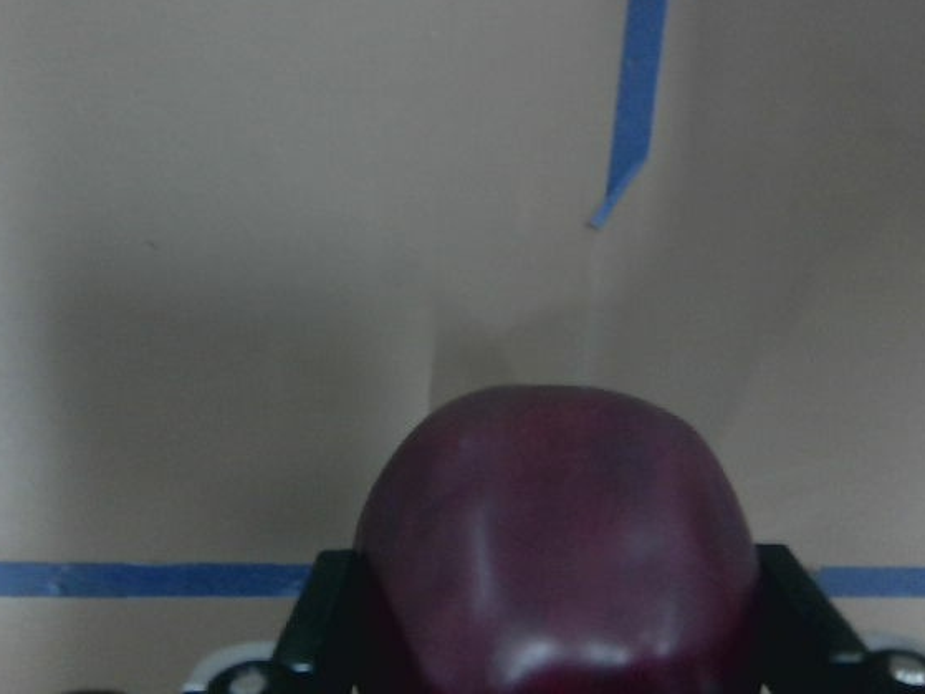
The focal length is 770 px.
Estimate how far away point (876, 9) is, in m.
0.192
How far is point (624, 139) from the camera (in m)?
0.192
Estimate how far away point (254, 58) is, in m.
0.180
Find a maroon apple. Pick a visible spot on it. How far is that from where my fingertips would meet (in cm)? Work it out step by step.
Where the fingertips would meet: at (548, 575), depth: about 16.0 cm
Maroon apple: at (553, 537), depth: about 13.1 cm
Ahead = object depth - fingertip depth = 13.1 - 16.0 = -2.9 cm
Right of the fingertips: about -0.1 cm
Down from the fingertips: about -1.7 cm
Straight-line distance = sqrt(ahead^2 + right^2 + down^2) = sqrt((-2.9)^2 + (-0.1)^2 + (-1.7)^2) = 3.4 cm
